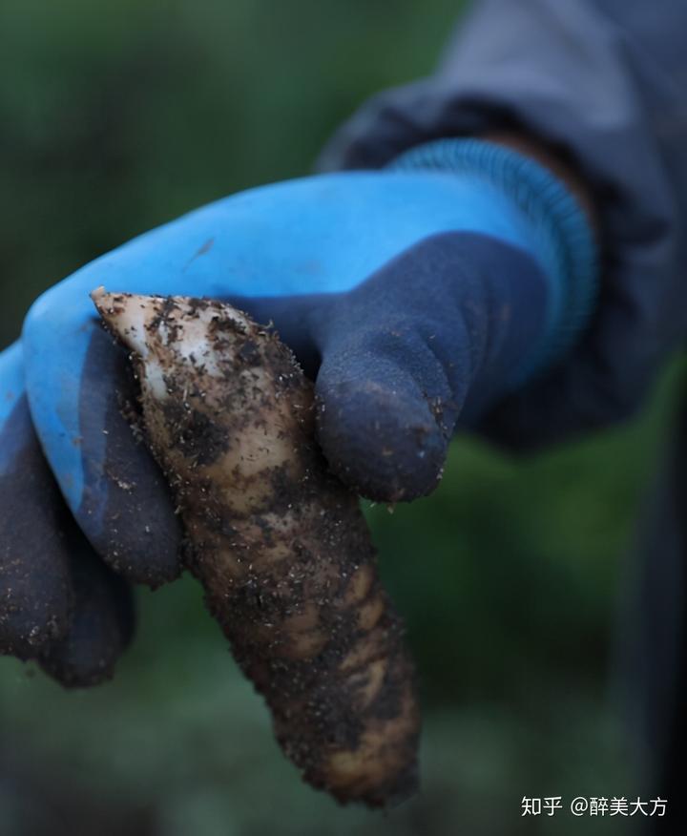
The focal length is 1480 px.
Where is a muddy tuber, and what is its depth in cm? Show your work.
Location: (276, 540)
Endpoints: (169, 300), (390, 800)
Apparent size = sqrt((390 - 169)^2 + (800 - 300)^2) = 547 px
Actual size: about 10.4 cm
Distance = focal length * actual size / apparent size = 1480 * 10.4 / 547 = 28.1 cm
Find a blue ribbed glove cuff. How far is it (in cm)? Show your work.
Location: (547, 228)
Endpoints: (474, 140), (587, 323)
Apparent size = sqrt((587 - 474)^2 + (323 - 140)^2) = 215 px
Actual size: about 5.6 cm
Distance = focal length * actual size / apparent size = 1480 * 5.6 / 215 = 38.5 cm
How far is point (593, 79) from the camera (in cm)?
37.9
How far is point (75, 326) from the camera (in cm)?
29.2
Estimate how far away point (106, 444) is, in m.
0.287
